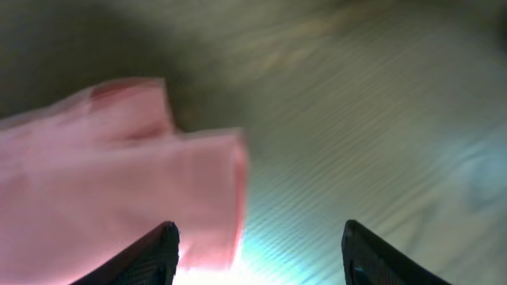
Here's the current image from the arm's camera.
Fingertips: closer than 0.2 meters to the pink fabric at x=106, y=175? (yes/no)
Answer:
Yes
